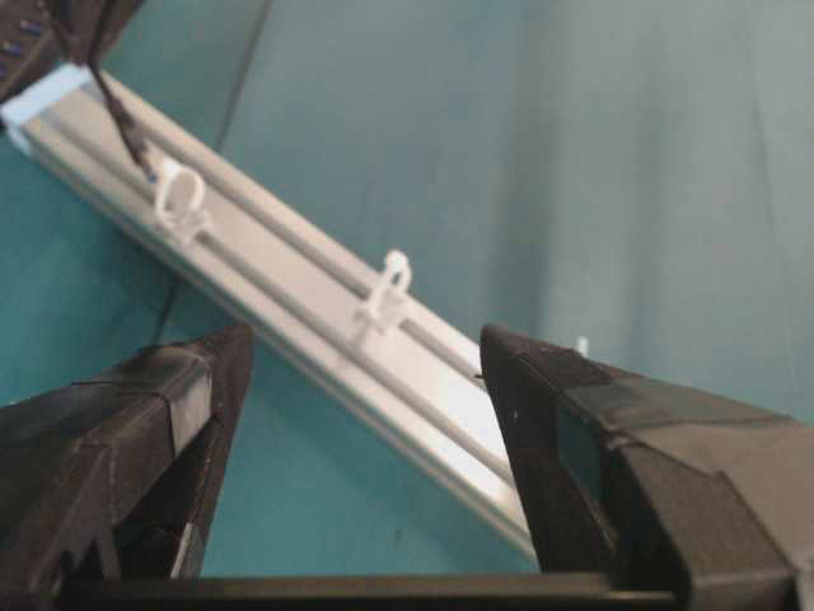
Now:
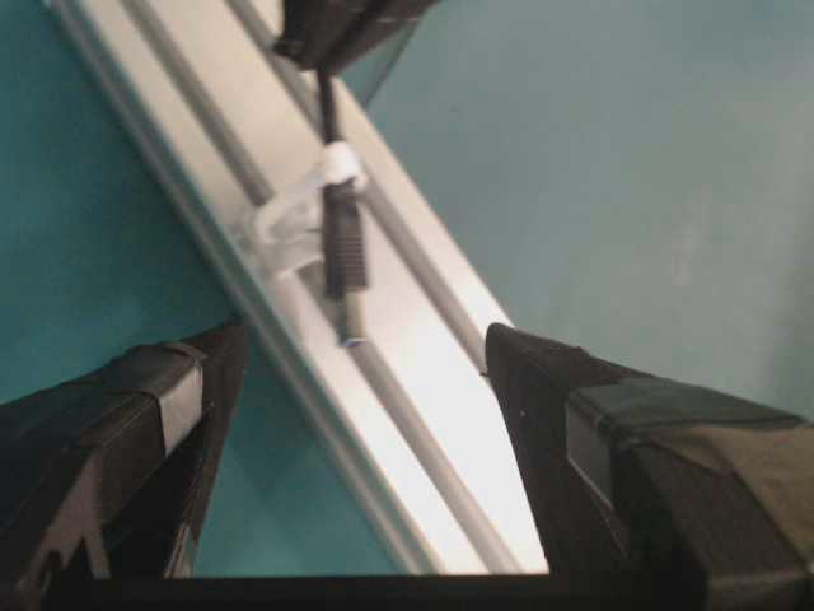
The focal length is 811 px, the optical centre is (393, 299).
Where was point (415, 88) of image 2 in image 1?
[246, 129]
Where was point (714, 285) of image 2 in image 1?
[453, 178]
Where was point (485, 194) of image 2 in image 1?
[301, 172]
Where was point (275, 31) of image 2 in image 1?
[151, 125]
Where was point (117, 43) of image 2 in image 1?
[70, 160]
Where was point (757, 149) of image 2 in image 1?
[469, 93]
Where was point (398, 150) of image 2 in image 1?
[244, 166]
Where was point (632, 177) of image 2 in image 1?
[390, 135]
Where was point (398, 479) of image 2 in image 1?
[269, 314]
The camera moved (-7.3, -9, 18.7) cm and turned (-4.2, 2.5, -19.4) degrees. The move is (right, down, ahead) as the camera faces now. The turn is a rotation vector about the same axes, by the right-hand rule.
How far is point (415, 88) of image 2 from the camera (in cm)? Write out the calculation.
Match in image 1: (246, 129)
Lens distortion: small
Corrected for the turn = (246, 129) rotated by (4.2, -2.5, 19.4) degrees = (283, 19)
Parallax in x = 283 − 415 = -132 px
Pixels from centre = 283 − 393 = -110 px
Depth = (focal length × move right − pixels from centre × move ahead) ÷ parallax = (811 × (-7.3) − (-110) × 18.7) ÷ (-132) = (-5920.3 − (-2057)) ÷ (-132) = -3863.3 ÷ (-132) = 29.3 cm
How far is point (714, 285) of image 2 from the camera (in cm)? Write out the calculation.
Match in image 1: (453, 178)
Lens distortion: small
Corrected for the turn = (453, 178) rotated by (4.2, -2.5, 19.4) degrees = (466, 139)
Parallax in x = 466 − 714 = -248 px
Pixels from centre = 466 − 393 = 73 px
Depth = (focal length × move right − pixels from centre × move ahead) ÷ parallax = (811 × (-7.3) − 73 × 18.7) ÷ (-248) = (-5920.3 − 1365.1) ÷ (-248) = -7285.4 ÷ (-248) = 29.4 cm
